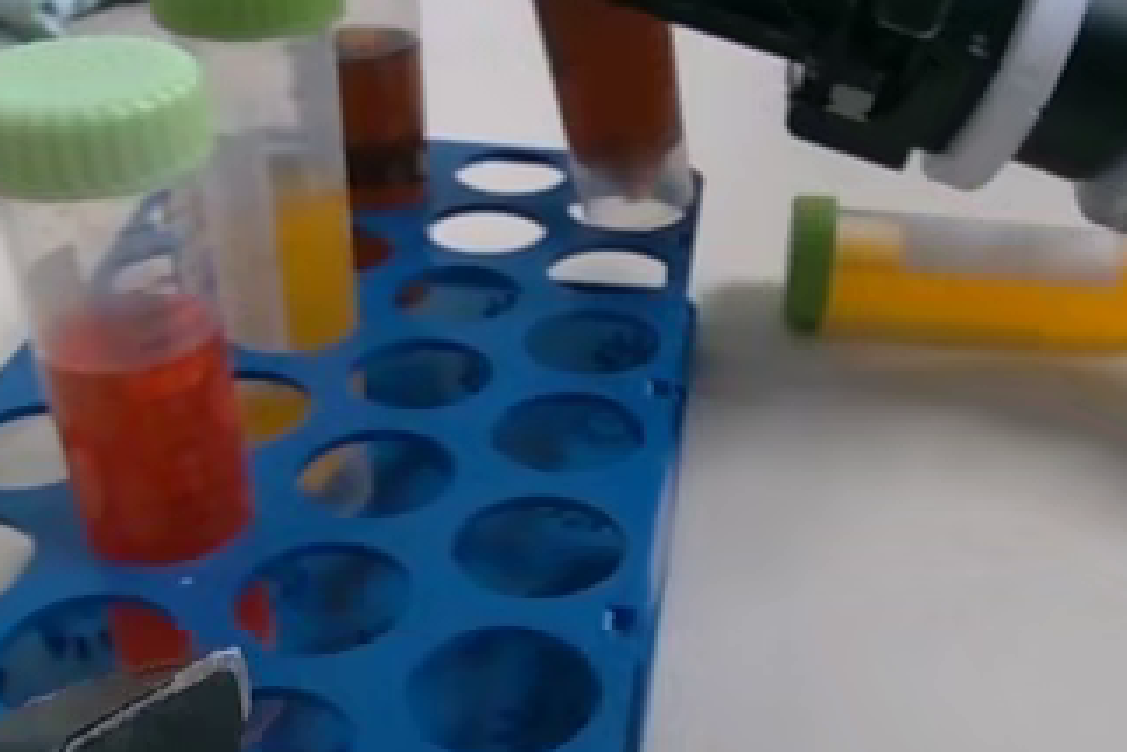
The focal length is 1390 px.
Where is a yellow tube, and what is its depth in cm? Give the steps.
Pixel: (1002, 281)
Edge pixels: (989, 349), (1004, 224)
Size in pixels = sqrt((1004 - 989)^2 + (349 - 224)^2) = 126 px
Real size: about 3.3 cm
Distance from the camera = focal length * real size / size in pixels = 1390 * 3.3 / 126 = 36.4 cm
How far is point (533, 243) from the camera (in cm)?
33.7
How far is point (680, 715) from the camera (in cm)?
25.6
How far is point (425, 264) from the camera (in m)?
0.30
